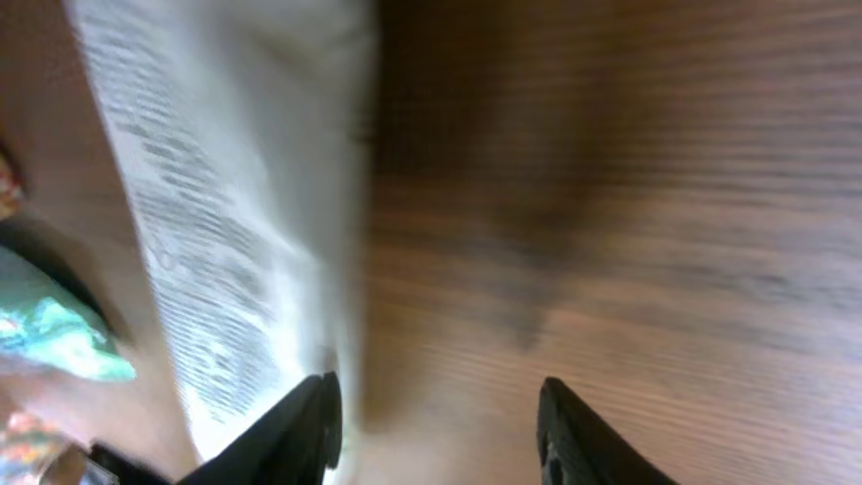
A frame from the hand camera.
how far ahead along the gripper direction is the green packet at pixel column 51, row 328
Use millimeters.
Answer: About 116 millimeters, forward only.
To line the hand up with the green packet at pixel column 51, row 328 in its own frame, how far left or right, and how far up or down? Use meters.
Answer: You'd move 0.199 meters to the left and 0.066 meters down.
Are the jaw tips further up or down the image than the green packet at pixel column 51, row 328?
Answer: The jaw tips are further down in the image.
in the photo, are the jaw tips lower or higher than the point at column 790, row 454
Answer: The jaw tips are higher in the photo.
